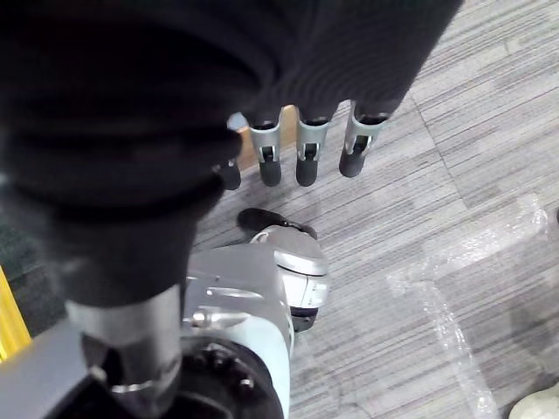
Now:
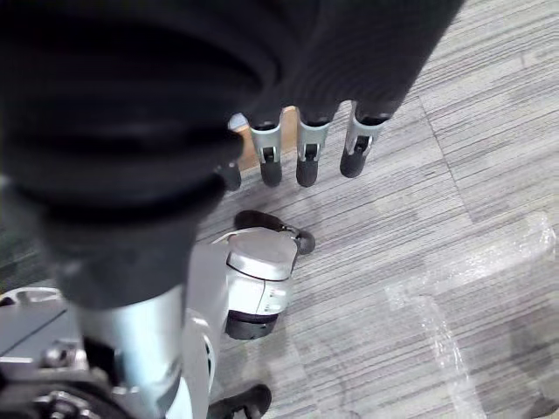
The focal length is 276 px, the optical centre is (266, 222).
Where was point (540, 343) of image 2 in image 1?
[538, 319]
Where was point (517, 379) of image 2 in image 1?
[518, 355]
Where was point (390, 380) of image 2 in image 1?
[397, 363]
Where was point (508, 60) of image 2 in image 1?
[493, 48]
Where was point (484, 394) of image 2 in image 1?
[488, 372]
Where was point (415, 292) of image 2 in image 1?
[416, 278]
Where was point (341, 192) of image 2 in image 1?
[338, 186]
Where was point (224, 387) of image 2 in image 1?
hidden
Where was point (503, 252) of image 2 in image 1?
[498, 234]
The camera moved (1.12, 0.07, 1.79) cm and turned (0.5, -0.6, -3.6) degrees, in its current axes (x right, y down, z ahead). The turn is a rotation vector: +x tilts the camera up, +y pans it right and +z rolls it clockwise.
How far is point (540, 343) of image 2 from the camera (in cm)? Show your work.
Match in image 1: (538, 319)
Lens distortion: small
Without the rotation = (538, 319) rotated by (-0.5, 0.6, 3.6) degrees = (538, 340)
Shift in y = 340 − 343 = -3 px, too small to triangulate
Estimated depth ≈ 57.6 cm
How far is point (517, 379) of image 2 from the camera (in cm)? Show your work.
Match in image 1: (518, 355)
Lens distortion: small
Without the rotation = (518, 355) rotated by (-0.5, 0.6, 3.6) degrees = (515, 375)
Shift in y = 375 − 379 = -4 px, too small to triangulate
Estimated depth ≈ 57.5 cm
